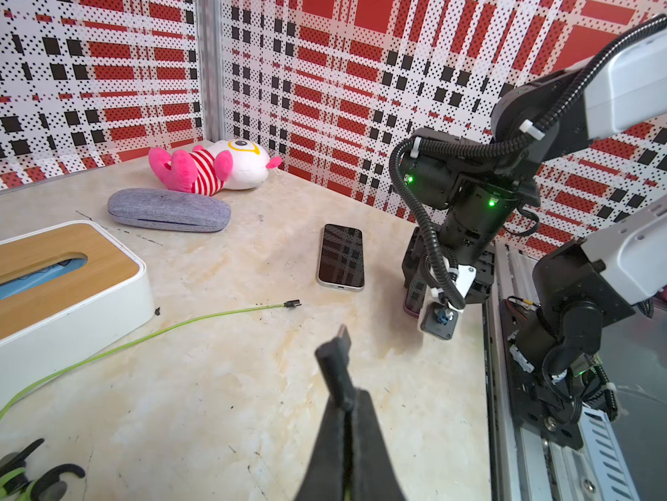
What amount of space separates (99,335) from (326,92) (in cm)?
57.0

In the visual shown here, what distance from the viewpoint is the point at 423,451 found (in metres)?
0.262

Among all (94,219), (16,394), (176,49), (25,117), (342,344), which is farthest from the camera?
(176,49)

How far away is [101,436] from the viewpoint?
0.232 m

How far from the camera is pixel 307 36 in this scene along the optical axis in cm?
58.5

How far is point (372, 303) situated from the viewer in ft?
1.305

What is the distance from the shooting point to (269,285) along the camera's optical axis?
38.8 cm

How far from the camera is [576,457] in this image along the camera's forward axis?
10.97 inches

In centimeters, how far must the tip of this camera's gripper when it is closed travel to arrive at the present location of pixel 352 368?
23.1

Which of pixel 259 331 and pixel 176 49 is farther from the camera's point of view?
pixel 176 49

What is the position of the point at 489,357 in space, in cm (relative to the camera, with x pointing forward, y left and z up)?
(36.7, -21.0, -13.4)

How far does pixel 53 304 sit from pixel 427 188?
13.77 inches

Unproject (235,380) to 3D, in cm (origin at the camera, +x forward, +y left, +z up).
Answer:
(28.2, 9.5, -12.0)

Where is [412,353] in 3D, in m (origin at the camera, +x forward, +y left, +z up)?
(0.345, -0.099, -0.119)

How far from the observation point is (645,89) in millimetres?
201

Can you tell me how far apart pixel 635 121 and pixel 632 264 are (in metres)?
0.119

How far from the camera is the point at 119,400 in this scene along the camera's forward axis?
253mm

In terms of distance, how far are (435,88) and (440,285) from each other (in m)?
0.427

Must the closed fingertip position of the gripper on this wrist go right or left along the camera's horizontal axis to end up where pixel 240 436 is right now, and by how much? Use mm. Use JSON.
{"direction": "left", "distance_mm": 85}

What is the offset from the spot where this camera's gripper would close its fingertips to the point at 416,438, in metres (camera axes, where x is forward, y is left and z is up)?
(0.175, -0.076, -0.121)

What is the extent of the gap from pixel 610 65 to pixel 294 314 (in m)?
0.367

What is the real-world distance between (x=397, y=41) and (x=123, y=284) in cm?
57.2

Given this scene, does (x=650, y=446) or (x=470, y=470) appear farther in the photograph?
(x=650, y=446)

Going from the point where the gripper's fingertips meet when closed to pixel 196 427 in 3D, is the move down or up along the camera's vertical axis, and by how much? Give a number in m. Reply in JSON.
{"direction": "down", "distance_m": 0.092}

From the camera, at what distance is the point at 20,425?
0.229m

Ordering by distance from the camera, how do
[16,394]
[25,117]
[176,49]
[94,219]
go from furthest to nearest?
[176,49] → [25,117] → [94,219] → [16,394]
